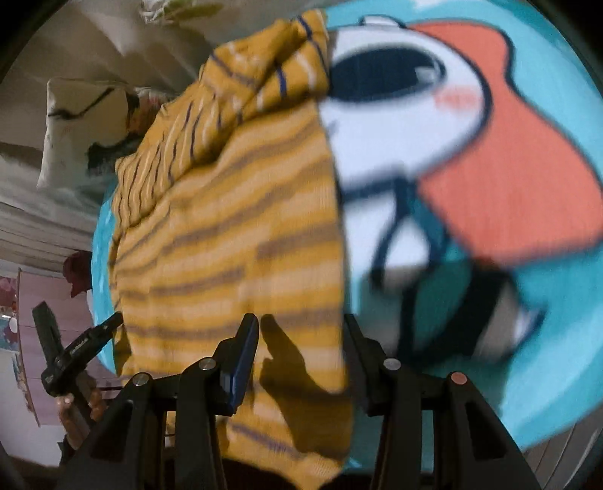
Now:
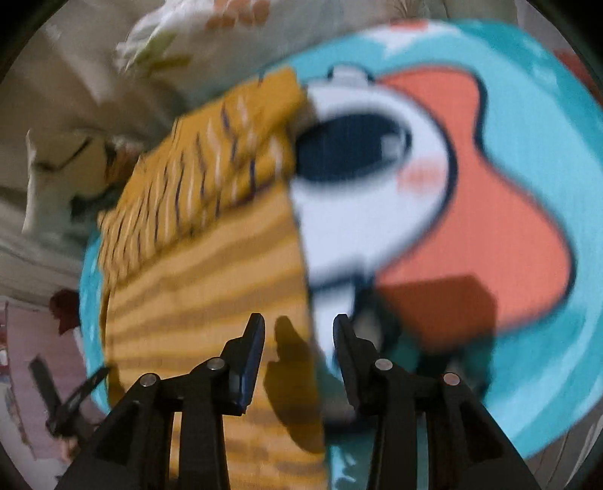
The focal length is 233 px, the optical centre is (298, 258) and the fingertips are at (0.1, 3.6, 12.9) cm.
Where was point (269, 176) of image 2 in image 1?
[301, 87]
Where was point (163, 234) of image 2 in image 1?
[178, 164]
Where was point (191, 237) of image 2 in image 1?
[206, 162]
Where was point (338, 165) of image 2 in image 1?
[373, 88]
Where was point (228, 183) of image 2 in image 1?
[252, 100]
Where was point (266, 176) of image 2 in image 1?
[297, 86]
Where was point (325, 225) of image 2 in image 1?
[361, 136]
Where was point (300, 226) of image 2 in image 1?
[333, 138]
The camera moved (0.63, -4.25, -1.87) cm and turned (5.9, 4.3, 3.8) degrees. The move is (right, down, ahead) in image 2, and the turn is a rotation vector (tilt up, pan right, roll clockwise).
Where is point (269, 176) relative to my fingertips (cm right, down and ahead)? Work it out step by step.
Same point in image 1: (301, 87)
Lens distortion: too large to triangulate
Estimated depth ~ 17.1 cm
Right of the camera ~ -2.2 cm
Down from the camera ~ -6.3 cm
From the fingertips = (right, down, depth) - fingertips = (-2.2, -6.3, 17.1) - (0.1, 3.6, 12.9) = (-2.3, -9.9, 4.2) cm
If I closed now, would that point be between the fingertips? no
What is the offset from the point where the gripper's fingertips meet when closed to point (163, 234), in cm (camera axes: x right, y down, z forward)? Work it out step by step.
Same point in image 1: (178, 164)
Lens distortion: too large to triangulate
Estimated depth ~ 22.0 cm
Right of the camera ~ -14.6 cm
Down from the camera ~ -2.6 cm
From the fingertips = (right, down, depth) - fingertips = (-14.6, -2.6, 22.0) - (0.1, 3.6, 12.9) = (-14.7, -6.2, 9.1) cm
If I closed now, would that point be between the fingertips? no
